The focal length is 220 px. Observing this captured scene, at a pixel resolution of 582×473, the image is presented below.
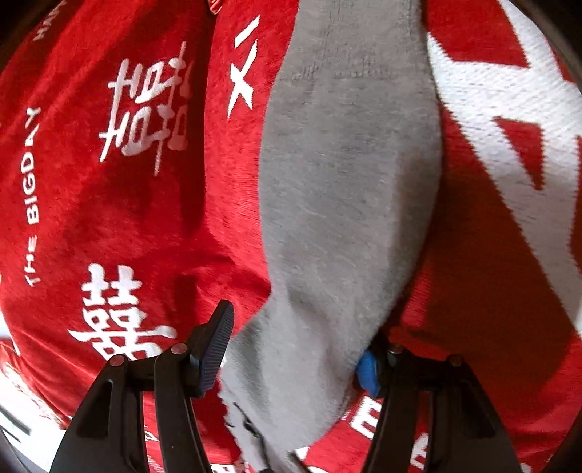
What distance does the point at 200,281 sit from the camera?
0.325 metres

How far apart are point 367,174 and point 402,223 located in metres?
0.026

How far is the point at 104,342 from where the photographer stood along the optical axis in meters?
0.270

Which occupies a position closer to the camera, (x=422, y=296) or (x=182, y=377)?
(x=182, y=377)

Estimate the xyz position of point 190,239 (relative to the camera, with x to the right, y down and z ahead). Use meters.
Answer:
(-0.141, -0.013, 0.315)

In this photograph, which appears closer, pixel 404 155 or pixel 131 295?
pixel 404 155

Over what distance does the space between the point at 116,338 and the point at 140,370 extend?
0.331 metres

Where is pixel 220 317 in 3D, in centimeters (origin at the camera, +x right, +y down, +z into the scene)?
(-3.1, 3.4, 10.3)

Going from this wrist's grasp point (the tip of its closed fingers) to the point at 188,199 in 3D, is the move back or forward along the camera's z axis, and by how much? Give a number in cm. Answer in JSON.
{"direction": "forward", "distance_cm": 16.7}

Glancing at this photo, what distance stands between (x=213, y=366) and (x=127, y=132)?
0.317 m

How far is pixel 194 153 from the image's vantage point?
0.913ft

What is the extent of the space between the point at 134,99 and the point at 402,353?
39.0 centimetres

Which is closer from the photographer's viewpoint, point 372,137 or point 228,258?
point 372,137

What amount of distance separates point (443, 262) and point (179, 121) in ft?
1.096

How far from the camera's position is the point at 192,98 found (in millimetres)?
250

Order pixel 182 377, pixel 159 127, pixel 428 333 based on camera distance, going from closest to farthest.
pixel 182 377 < pixel 428 333 < pixel 159 127

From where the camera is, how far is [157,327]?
0.311m

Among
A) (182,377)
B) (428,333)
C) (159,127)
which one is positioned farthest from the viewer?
(159,127)

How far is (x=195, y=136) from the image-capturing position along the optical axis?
0.891 feet

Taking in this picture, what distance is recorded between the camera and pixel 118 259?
269 mm

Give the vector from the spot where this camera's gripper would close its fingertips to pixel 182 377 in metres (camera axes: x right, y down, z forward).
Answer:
(-0.038, 0.010, -0.064)

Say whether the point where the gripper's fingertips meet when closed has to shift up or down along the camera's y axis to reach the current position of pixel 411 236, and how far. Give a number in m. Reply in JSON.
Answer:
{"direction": "up", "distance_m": 0.041}

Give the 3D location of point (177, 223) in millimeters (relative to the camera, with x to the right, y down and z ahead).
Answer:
(-157, -36, 302)

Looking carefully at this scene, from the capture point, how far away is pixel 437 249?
0.082 meters

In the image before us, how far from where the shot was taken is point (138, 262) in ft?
0.937

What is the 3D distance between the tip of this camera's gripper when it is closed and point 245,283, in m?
0.125
